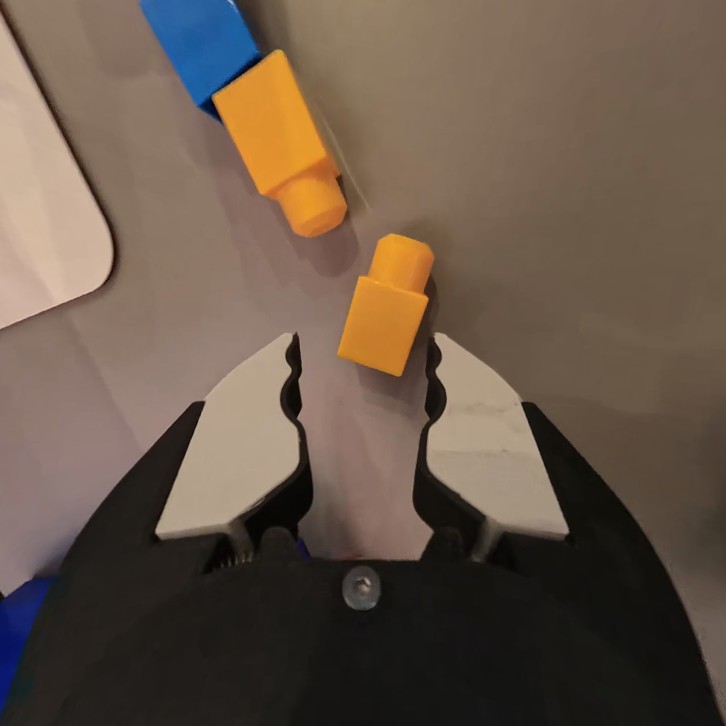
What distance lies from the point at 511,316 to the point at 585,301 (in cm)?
3.4

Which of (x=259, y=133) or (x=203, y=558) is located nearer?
(x=203, y=558)

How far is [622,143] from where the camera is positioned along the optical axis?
13.6 cm

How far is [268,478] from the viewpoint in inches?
2.73

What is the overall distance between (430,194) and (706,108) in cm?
11.0

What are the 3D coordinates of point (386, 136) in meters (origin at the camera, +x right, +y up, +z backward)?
(0.011, 0.102, -0.147)

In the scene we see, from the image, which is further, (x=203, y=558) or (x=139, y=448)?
(x=139, y=448)

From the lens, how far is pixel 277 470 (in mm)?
71

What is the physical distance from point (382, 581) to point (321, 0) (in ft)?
0.669

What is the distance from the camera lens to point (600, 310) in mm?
157

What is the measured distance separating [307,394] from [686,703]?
171 mm

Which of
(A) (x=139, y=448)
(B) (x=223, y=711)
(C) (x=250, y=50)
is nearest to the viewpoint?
(B) (x=223, y=711)

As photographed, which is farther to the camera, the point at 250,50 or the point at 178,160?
the point at 178,160

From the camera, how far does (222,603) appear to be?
4.7 centimetres

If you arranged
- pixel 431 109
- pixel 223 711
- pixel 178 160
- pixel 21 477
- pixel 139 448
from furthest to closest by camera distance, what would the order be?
pixel 21 477 → pixel 139 448 → pixel 178 160 → pixel 431 109 → pixel 223 711

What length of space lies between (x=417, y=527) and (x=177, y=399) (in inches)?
6.93

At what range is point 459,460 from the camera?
7.4 cm

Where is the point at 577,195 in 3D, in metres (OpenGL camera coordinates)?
(0.096, 0.074, -0.144)

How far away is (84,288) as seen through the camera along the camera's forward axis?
18.7cm

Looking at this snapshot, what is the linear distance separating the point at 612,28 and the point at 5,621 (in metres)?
0.487

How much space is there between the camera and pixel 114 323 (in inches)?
7.68

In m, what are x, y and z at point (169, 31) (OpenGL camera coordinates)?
(-0.071, 0.121, -0.119)

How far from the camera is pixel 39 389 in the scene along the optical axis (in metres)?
0.218
